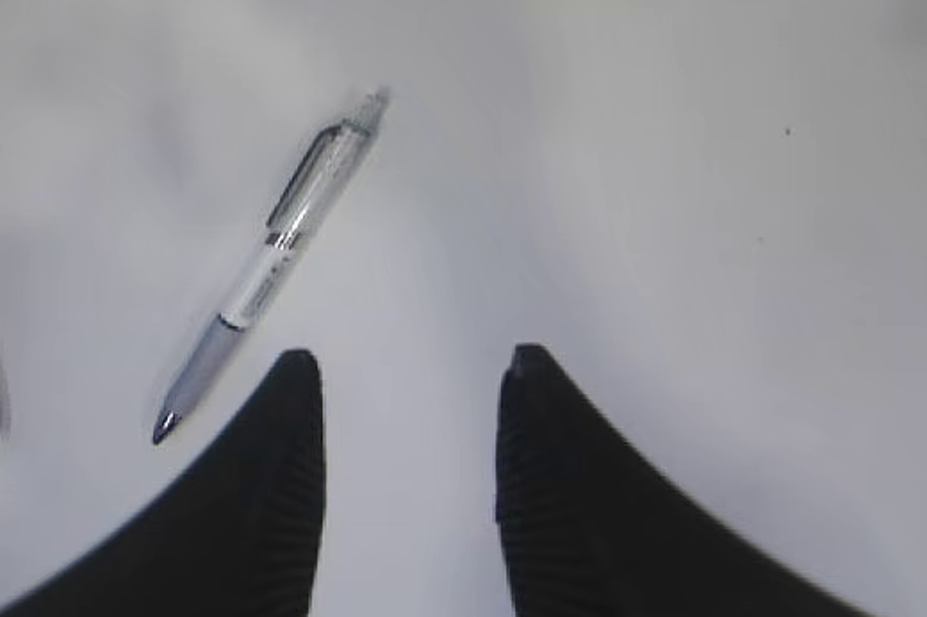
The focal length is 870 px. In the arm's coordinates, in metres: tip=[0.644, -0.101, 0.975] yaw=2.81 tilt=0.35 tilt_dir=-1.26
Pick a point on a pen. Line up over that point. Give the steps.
Pen: at (332, 159)
Spot straight below the gripper: (506, 186)
Offset right in the picture: about -0.059 m
Offset up in the picture: about 0.008 m
Picture right, in the arm's axes = (cos(yaw), sin(yaw)) = (cos(2.81), sin(2.81)) = (-0.946, 0.326)
Picture up, in the arm's axes = (-sin(yaw), cos(yaw)) = (-0.326, -0.946)
Move = offset right * picture right + offset up * picture up = -0.059 * (-0.946, 0.326) + 0.008 * (-0.326, -0.946) = (0.053, -0.027) m
Goal = tip + move = (0.644, -0.101) + (0.053, -0.027) = (0.697, -0.128) m
Distance to move = sqrt(0.053^2 + (-0.027)^2) = 0.059 m
Lined up already (within 0.02 m)? 0.059 >= 0.02, so no
